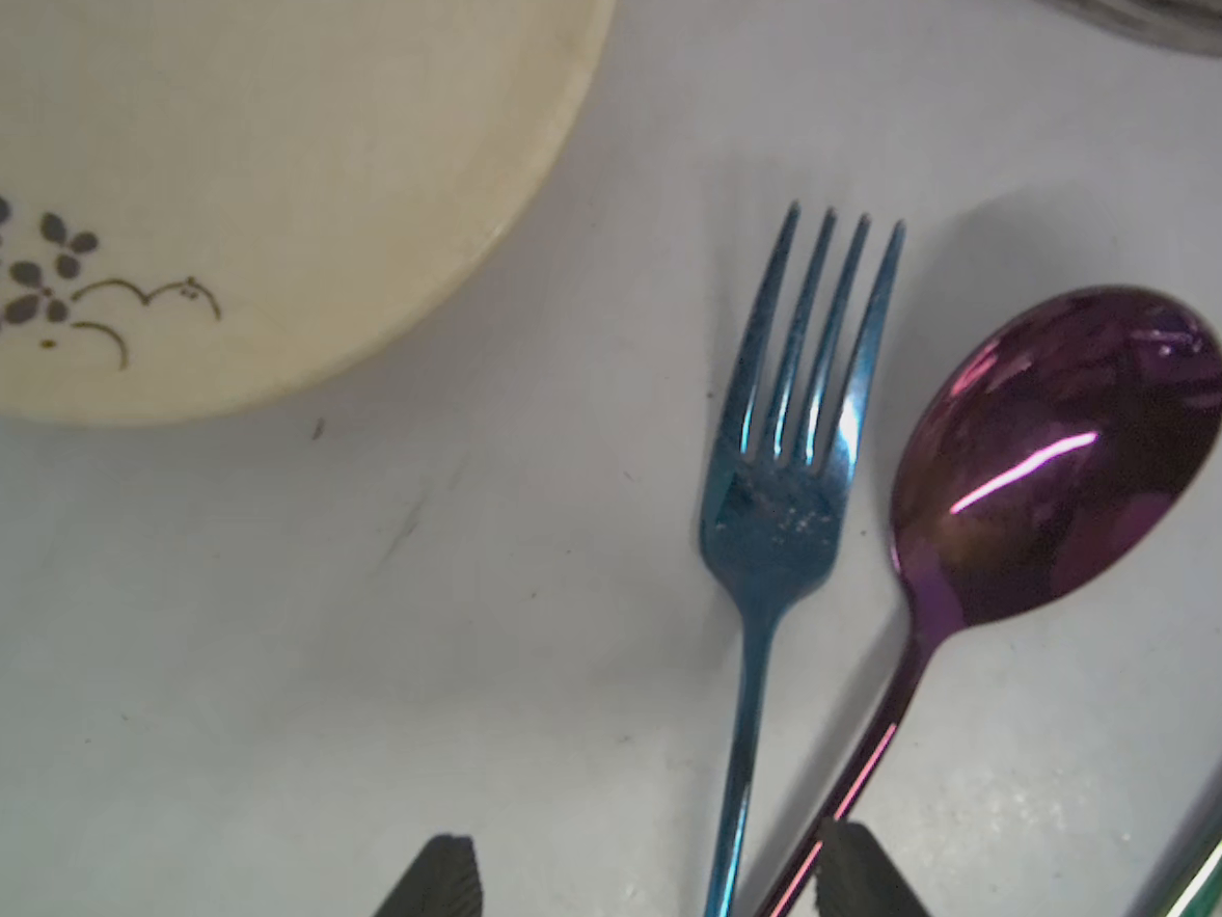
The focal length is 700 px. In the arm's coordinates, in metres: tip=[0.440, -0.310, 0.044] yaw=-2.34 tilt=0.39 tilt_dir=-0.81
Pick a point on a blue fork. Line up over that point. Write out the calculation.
Blue fork: at (783, 466)
Going straight down, the gripper lands at: (598, 756)
Offset right in the picture ~ 0.031 m
Offset up in the picture ~ 0.047 m
Picture right, in the arm's axes = (cos(yaw), sin(yaw)) = (cos(-2.34), sin(-2.34)) = (-0.696, -0.718)
Picture up, in the arm's axes = (-sin(yaw), cos(yaw)) = (0.718, -0.696)
Move = offset right * picture right + offset up * picture up = 0.031 * (-0.696, -0.718) + 0.047 * (0.718, -0.696) = (0.012, -0.055) m
New position = tip + move = (0.440, -0.310) + (0.012, -0.055) = (0.452, -0.365) m
Length of the move = sqrt(0.012**2 + (-0.055)**2) = 0.056 m
Lined up already (within 0.02 m)? 0.056 >= 0.02, so no
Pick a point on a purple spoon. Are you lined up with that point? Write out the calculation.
Purple spoon: at (1059, 444)
Going straight down, the gripper lands at: (598, 756)
Offset right in the picture ~ 0.071 m
Offset up in the picture ~ 0.050 m
Picture right, in the arm's axes = (cos(yaw), sin(yaw)) = (cos(-2.34), sin(-2.34)) = (-0.696, -0.718)
Picture up, in the arm's axes = (-sin(yaw), cos(yaw)) = (0.718, -0.696)
Move = offset right * picture right + offset up * picture up = 0.071 * (-0.696, -0.718) + 0.050 * (0.718, -0.696) = (-0.014, -0.086) m
New position = tip + move = (0.440, -0.310) + (-0.014, -0.086) = (0.426, -0.396) m
Length of the move = sqrt((-0.014)**2 + (-0.086)**2) = 0.087 m
Lined up (within 0.02 m)? 0.087 >= 0.02, so no
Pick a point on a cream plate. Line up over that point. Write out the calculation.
Cream plate: at (111, 115)
Going straight down, the gripper lands at: (598, 756)
Offset right in the picture ~ -0.077 m
Offset up in the picture ~ 0.101 m
Picture right, in the arm's axes = (cos(yaw), sin(yaw)) = (cos(-2.34), sin(-2.34)) = (-0.696, -0.718)
Picture up, in the arm's axes = (-sin(yaw), cos(yaw)) = (0.718, -0.696)
Move = offset right * picture right + offset up * picture up = -0.077 * (-0.696, -0.718) + 0.101 * (0.718, -0.696) = (0.126, -0.015) m
New position = tip + move = (0.440, -0.310) + (0.126, -0.015) = (0.566, -0.325) m
Length of the move = sqrt(0.126**2 + (-0.015)**2) = 0.127 m
Lined up already (within 0.02 m)? 0.127 >= 0.02, so no
